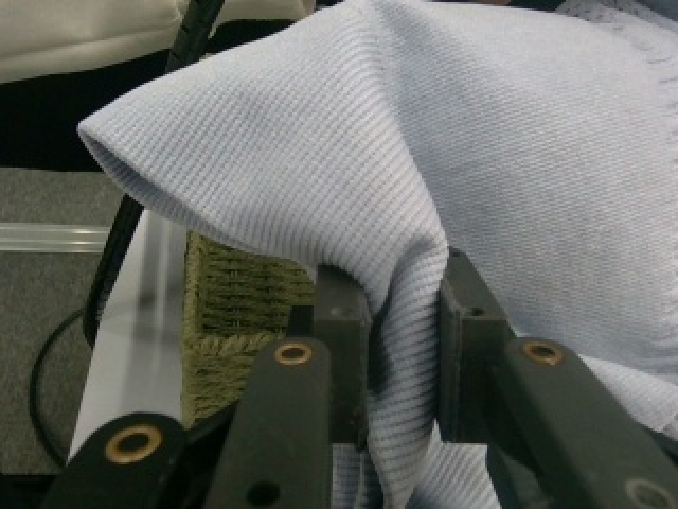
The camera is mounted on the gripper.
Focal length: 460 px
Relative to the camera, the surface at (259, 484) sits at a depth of 5 cm.
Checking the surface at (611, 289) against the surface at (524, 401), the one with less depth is the surface at (524, 401).
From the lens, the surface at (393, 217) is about 8 cm away.
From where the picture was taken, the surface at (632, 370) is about 11 cm away.
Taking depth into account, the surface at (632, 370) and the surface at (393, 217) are 8 cm apart.
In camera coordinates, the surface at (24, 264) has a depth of 108 cm.
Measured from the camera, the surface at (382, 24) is 10 cm away.
